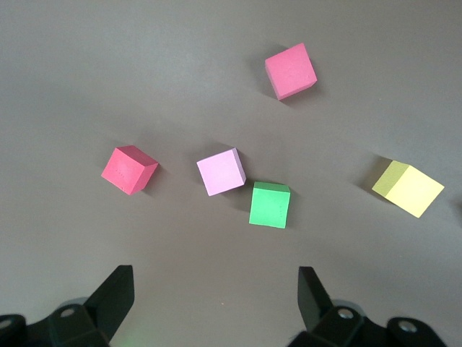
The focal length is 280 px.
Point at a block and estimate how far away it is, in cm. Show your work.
Location: (289, 69)
Edge pixels: (270, 80), (310, 62)
Size in pixels = √((310 − 270)² + (80 − 62)²) = 44 px
Actual size ≈ 6.3 cm
Depth = focal length × actual size ÷ size in pixels = 280 × 6.3 ÷ 44 = 40.1 cm
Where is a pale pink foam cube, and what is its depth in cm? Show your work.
Location: (131, 168)
Edge pixels: (111, 156), (147, 181)
Size in pixels = √((147 − 111)² + (181 − 156)²) = 44 px
Actual size ≈ 7.8 cm
Depth = focal length × actual size ÷ size in pixels = 280 × 7.8 ÷ 44 = 49.6 cm
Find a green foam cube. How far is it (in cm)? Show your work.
Location: (270, 196)
Edge pixels: (266, 226), (272, 183)
Size in pixels = √((272 − 266)² + (226 − 183)²) = 43 px
Actual size ≈ 7.2 cm
Depth = focal length × actual size ÷ size in pixels = 280 × 7.2 ÷ 43 = 46.9 cm
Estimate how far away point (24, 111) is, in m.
0.547
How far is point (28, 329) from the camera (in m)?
0.102
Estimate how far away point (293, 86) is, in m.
0.422
